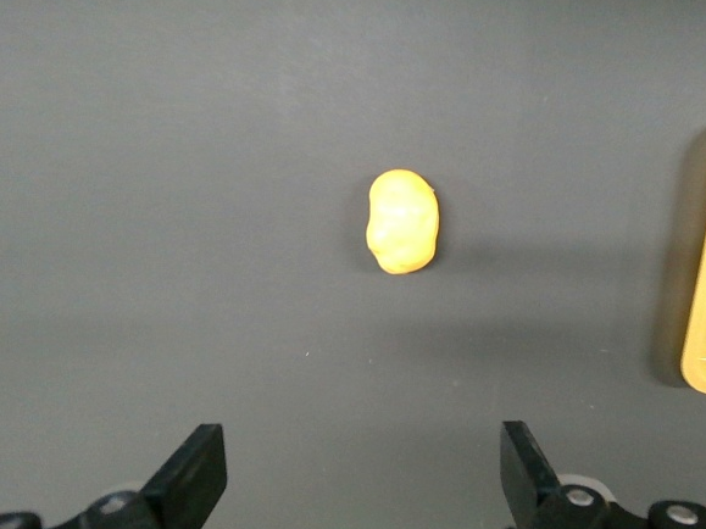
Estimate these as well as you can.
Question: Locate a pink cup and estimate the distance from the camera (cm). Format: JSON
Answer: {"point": null, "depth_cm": null}

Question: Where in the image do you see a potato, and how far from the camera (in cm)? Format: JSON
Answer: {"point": [401, 222], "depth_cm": 41.4}

